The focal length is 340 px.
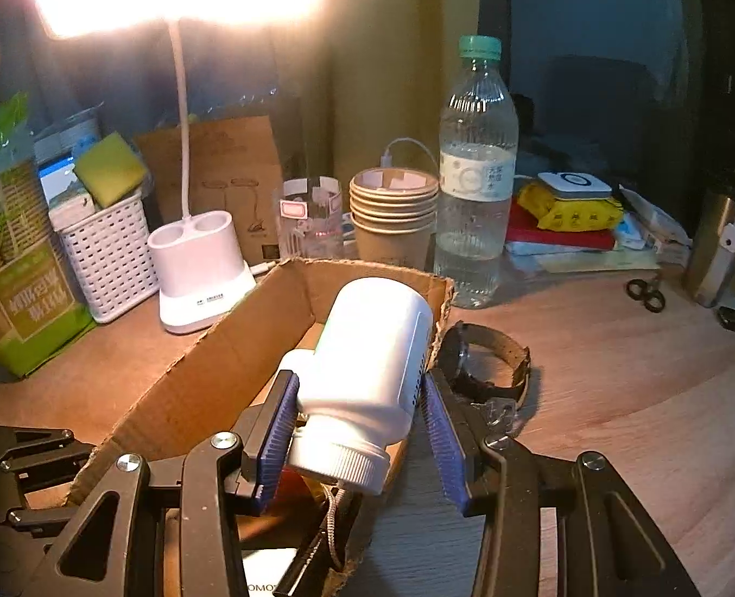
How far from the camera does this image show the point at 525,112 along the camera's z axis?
43.8 cm

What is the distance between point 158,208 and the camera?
31.8 centimetres

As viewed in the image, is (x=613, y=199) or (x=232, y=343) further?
(x=613, y=199)

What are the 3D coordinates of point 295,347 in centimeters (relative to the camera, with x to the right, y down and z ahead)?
(-5.8, 3.9, 26.3)

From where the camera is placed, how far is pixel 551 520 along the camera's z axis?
14.4 cm

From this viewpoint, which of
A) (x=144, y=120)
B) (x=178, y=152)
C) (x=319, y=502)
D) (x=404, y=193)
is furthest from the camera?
(x=144, y=120)

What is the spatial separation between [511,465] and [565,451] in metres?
0.17

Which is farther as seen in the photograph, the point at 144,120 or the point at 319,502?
the point at 144,120

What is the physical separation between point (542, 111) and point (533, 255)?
0.28 meters

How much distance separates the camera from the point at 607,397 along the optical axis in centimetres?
20.8

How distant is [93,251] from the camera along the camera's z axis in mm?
237

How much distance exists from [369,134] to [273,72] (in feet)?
0.47

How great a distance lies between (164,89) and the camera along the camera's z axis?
312 millimetres

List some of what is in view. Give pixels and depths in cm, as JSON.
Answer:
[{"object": "dark wristwatch", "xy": [489, 363], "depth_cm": 24.7}, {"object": "white bottle", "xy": [375, 358], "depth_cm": 10.5}]

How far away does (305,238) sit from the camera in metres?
0.27

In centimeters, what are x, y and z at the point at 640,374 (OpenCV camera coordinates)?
(24.2, 6.9, 21.8)

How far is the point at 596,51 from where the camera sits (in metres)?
0.36

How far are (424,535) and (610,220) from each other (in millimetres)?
402
